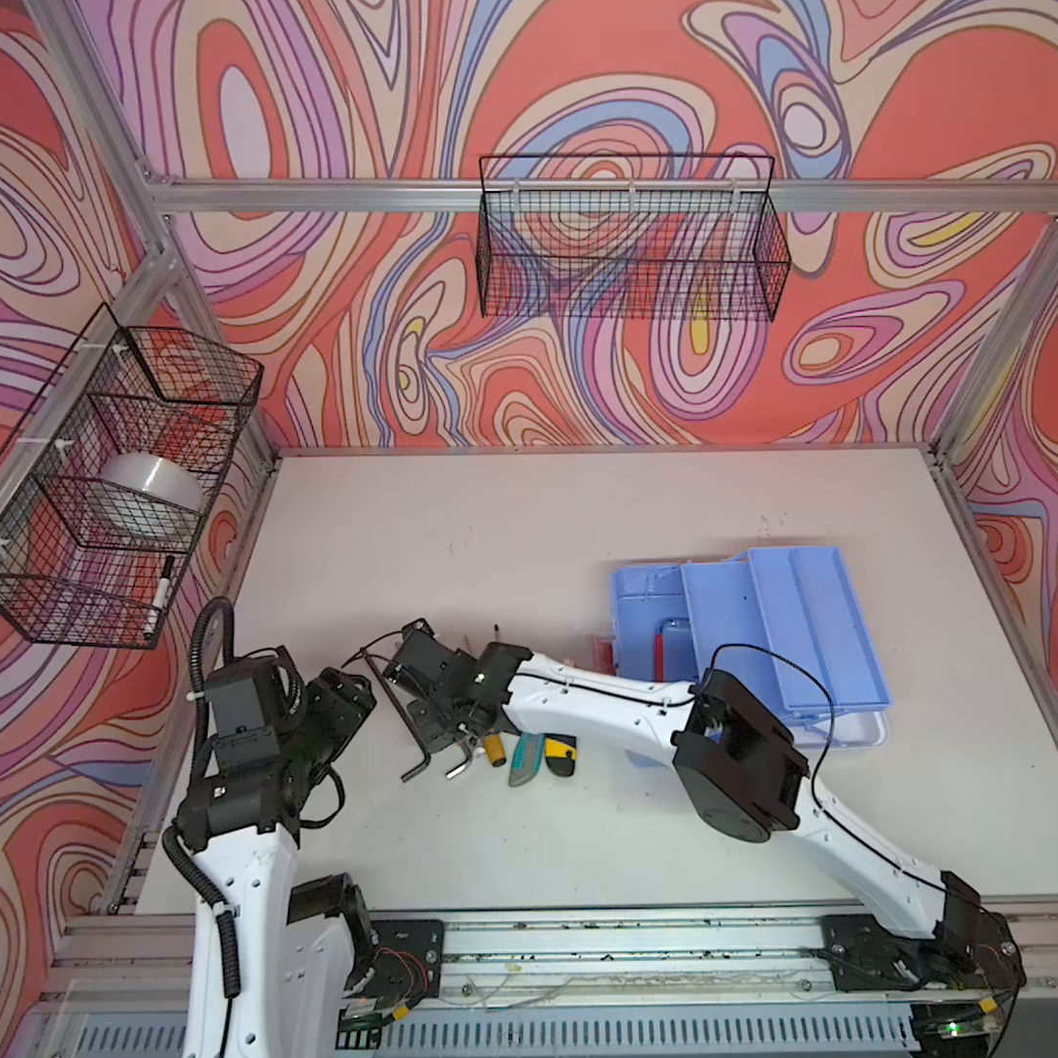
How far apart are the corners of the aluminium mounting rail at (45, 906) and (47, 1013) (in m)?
0.101
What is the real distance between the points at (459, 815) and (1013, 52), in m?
1.107
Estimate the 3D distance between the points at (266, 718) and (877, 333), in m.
1.013
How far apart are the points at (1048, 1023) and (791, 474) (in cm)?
80.1
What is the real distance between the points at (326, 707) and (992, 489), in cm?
105.6
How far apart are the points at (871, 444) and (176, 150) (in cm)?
115.8
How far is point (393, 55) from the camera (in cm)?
82.7
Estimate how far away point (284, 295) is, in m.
1.051
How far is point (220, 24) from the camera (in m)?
0.793
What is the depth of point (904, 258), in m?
1.026
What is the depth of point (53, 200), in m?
0.777
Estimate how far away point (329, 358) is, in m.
1.131
